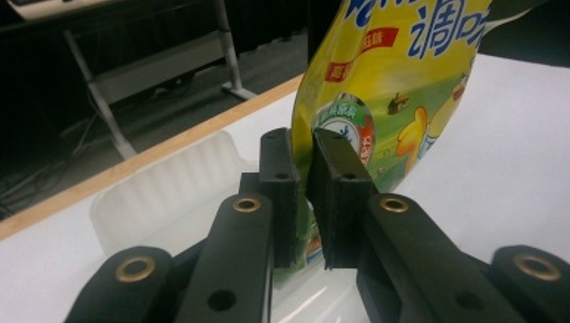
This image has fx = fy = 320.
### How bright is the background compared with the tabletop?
The background is much darker than the brightly lit tabletop.

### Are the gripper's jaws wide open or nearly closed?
Nearly closed

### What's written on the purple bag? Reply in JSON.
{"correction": "The bag is mainly yellow, not purple", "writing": "Chinese characters, partly cut off"}

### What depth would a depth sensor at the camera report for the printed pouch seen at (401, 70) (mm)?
That's 116 mm.

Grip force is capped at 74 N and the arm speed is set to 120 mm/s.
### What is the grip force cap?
The grip force is capped at 74 N.

